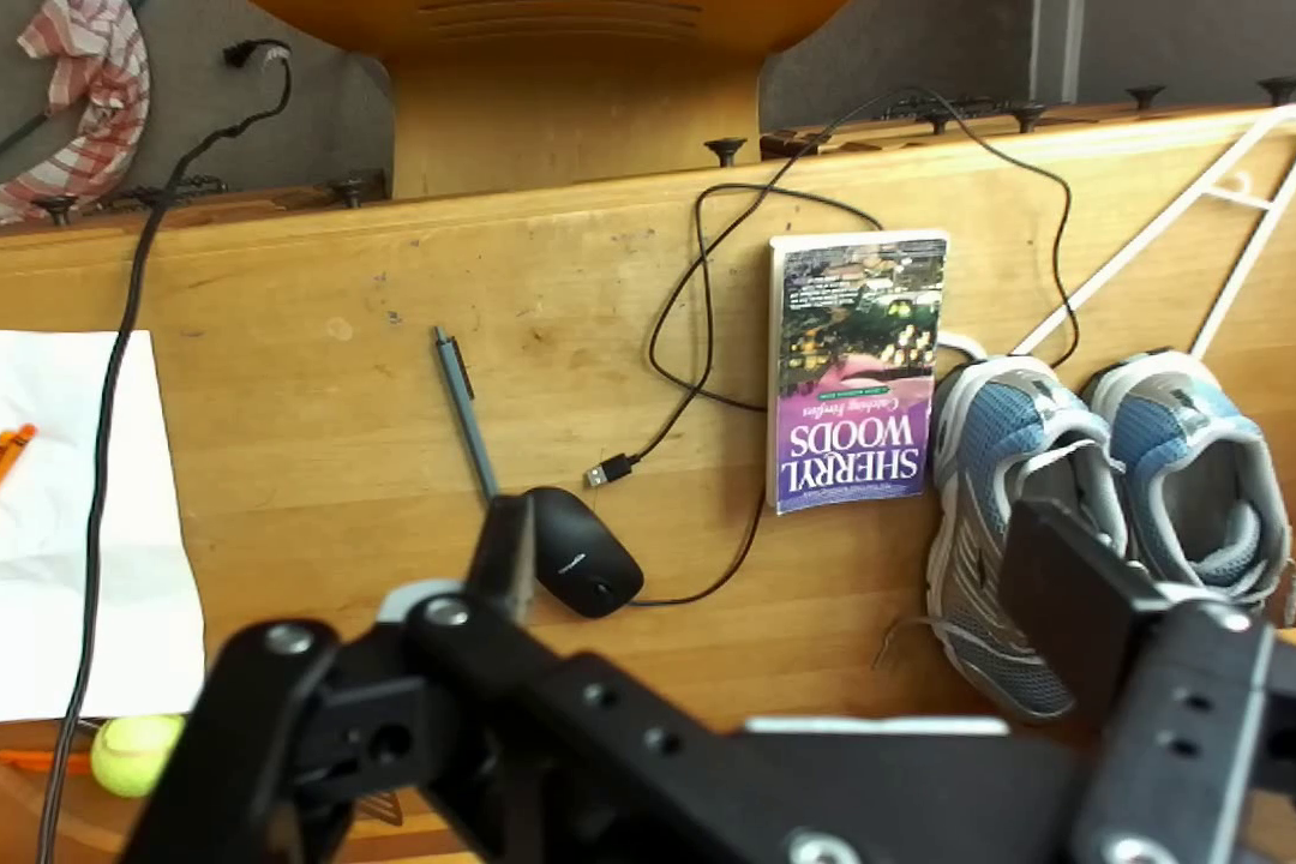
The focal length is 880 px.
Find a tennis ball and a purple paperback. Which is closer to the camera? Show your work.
Tennis ball: pixel (135, 753), depth ≈ 59.8 cm
Purple paperback: pixel (857, 373), depth ≈ 53.4 cm
Depths: 53.4 < 59.8
Closer to the camera: purple paperback
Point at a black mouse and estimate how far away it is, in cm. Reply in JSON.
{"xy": [583, 552], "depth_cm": 58.3}
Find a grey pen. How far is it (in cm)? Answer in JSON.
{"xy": [463, 402], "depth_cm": 56.2}
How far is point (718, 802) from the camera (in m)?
0.074
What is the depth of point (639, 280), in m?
0.547
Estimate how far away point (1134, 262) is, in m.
0.556
